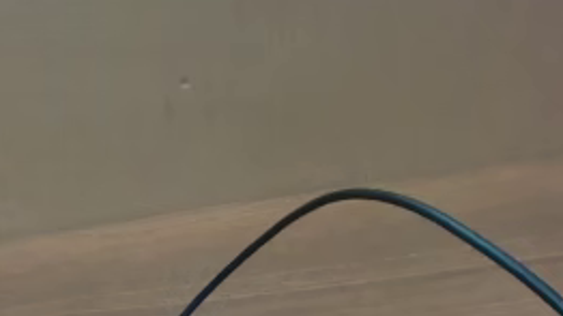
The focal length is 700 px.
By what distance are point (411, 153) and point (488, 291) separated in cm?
20.4

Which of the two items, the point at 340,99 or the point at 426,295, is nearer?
the point at 426,295

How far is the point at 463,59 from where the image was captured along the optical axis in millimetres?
632

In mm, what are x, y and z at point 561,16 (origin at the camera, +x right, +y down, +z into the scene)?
(224, -113, 636)

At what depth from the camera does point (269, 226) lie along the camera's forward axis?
58.6 centimetres

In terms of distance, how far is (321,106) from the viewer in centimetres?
62.5

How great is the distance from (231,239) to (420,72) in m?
0.216

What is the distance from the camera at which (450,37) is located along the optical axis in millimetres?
625

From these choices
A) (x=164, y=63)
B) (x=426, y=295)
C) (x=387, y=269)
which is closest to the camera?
(x=426, y=295)

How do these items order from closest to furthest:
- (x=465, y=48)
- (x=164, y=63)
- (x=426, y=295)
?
(x=426, y=295), (x=164, y=63), (x=465, y=48)

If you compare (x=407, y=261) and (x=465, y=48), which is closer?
(x=407, y=261)

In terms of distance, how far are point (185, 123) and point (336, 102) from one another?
0.427 feet

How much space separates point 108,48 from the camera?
58.1cm

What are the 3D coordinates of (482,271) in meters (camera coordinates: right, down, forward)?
(0.132, 0.077, 0.492)

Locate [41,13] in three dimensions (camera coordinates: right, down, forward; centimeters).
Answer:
(-19.7, -11.9, 56.3)

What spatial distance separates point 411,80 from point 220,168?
178 millimetres

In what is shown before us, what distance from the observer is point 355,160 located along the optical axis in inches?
25.36

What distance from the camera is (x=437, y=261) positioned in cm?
50.9

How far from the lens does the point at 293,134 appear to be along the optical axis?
628 mm

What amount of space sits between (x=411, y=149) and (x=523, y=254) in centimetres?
16.7

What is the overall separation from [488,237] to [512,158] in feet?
0.497

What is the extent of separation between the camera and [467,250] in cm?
52.2

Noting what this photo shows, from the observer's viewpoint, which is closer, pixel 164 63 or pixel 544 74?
pixel 164 63
